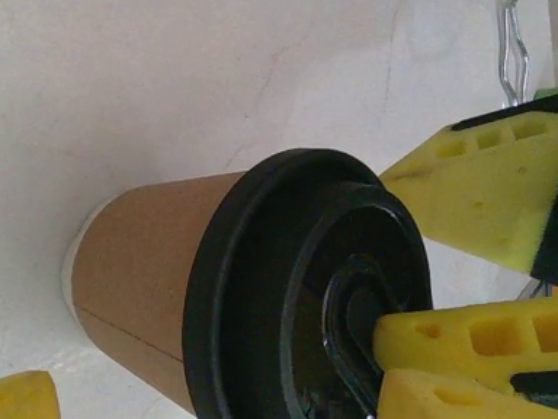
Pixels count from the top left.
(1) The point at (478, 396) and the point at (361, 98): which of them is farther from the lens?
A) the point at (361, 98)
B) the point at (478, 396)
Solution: A
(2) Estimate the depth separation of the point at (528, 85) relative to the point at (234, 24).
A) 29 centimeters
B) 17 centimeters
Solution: A
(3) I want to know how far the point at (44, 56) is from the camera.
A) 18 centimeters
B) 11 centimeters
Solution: A
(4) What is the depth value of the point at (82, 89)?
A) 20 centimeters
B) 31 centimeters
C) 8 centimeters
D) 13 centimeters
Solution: A
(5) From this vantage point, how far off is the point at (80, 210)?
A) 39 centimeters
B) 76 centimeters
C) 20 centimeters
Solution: C
